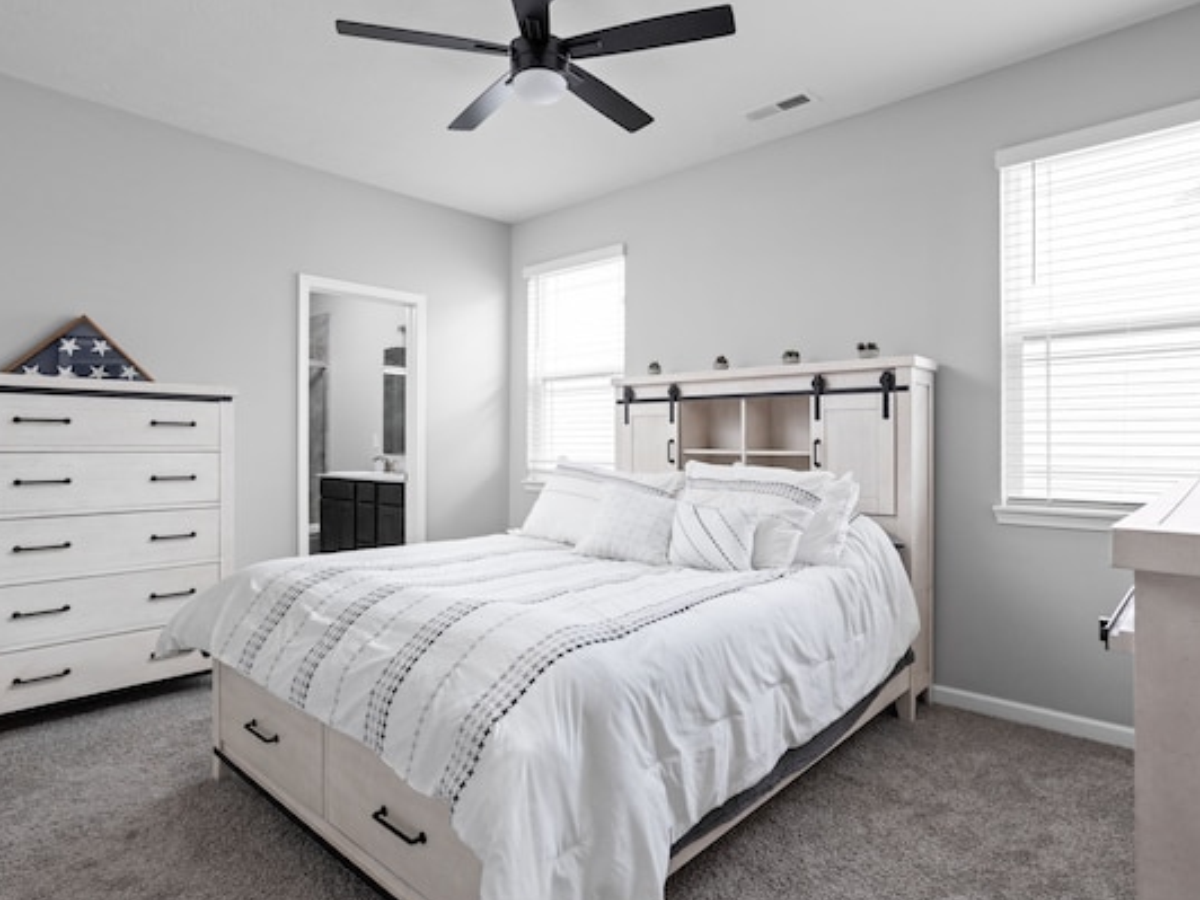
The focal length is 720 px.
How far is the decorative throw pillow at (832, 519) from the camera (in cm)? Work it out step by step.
Edges: (844, 474), (816, 565)
Physical size ≈ 35.5 cm
Apparent size = √((844 - 816)² + (565 - 474)²) = 95 px
Depth = focal length × physical size / apparent size = 720 × 35.5 / 95 = 269.1 cm
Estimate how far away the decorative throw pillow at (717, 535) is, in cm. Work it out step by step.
Edges: (670, 535), (754, 535)
Physical size ≈ 31.2 cm
Apparent size = 754 - 670 = 84 px
Depth = focal length × physical size / apparent size = 720 × 31.2 / 84 = 267.4 cm
